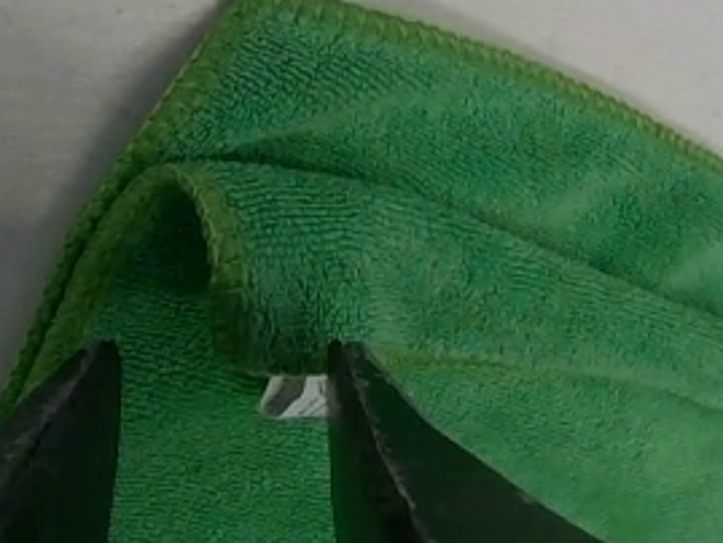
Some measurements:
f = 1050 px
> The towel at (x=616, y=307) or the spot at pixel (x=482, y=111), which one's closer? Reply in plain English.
Of the spot at pixel (x=482, y=111) and the towel at (x=616, y=307), the shallower in depth is the spot at pixel (x=482, y=111).
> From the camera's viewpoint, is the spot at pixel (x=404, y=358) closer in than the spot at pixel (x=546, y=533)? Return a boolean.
False
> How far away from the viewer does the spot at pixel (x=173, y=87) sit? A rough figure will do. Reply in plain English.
The depth of the spot at pixel (x=173, y=87) is 6 inches.
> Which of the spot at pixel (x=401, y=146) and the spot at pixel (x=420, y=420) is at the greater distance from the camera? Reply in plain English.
Of the spot at pixel (x=401, y=146) and the spot at pixel (x=420, y=420), the more distant from the viewpoint is the spot at pixel (x=401, y=146).
